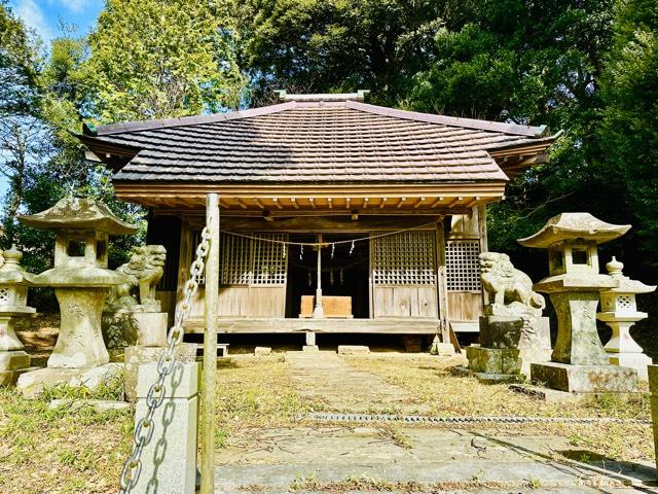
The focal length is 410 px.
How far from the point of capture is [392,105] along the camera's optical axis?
755 inches

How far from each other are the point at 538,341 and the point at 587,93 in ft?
45.2

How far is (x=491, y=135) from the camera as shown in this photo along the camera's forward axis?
9.77 meters

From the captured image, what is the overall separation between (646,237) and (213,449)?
45.4ft

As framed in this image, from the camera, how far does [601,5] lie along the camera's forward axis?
15.6 metres

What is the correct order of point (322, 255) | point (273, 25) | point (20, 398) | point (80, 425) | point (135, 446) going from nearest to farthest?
point (135, 446) → point (80, 425) → point (20, 398) → point (322, 255) → point (273, 25)

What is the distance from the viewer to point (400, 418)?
3705mm

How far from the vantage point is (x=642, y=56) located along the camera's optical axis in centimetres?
1001

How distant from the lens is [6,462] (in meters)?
2.69

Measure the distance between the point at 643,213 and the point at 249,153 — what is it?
9823 millimetres

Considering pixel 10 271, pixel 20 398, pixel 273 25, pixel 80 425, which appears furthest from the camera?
pixel 273 25

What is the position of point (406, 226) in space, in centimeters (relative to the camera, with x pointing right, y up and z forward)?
(176, 45, 935)

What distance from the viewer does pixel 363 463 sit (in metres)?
2.65

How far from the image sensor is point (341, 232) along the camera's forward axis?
31.1 ft

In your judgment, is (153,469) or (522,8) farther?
(522,8)

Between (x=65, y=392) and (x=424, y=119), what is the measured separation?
9.93 m

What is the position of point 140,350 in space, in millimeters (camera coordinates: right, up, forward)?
(-1747, -957, 3822)

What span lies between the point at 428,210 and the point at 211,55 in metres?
12.6

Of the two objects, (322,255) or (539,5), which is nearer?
(322,255)

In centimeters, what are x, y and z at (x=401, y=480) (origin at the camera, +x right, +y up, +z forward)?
(42, -135, 239)

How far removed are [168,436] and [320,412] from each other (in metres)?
2.19

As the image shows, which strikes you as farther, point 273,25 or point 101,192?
point 273,25

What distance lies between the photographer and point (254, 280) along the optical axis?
9258 mm
